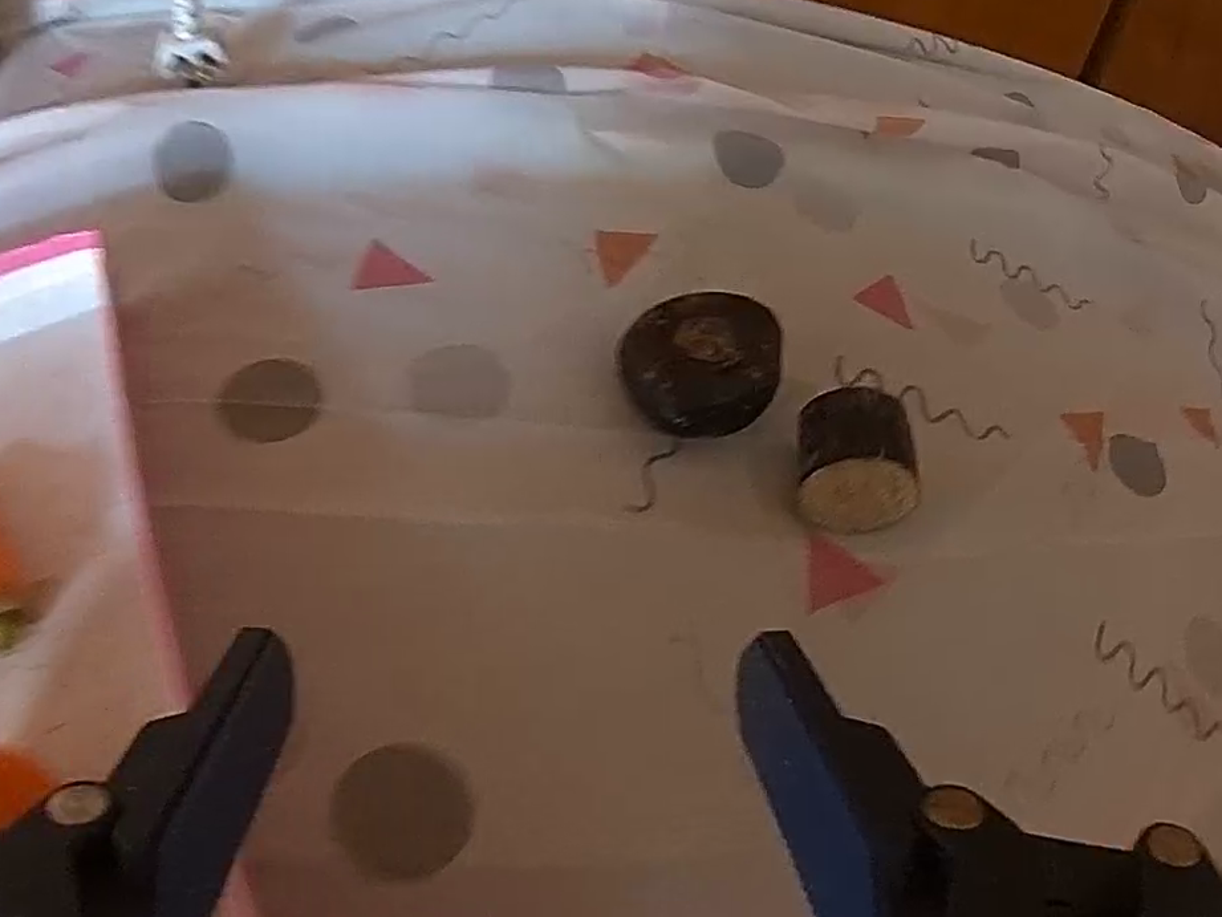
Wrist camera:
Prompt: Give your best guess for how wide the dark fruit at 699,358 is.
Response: roughly 4.7 centimeters

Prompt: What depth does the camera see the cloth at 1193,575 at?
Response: roughly 21.6 centimeters

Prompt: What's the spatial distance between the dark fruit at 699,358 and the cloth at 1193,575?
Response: roughly 20.8 centimeters

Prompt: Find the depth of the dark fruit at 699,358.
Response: roughly 22.6 centimeters

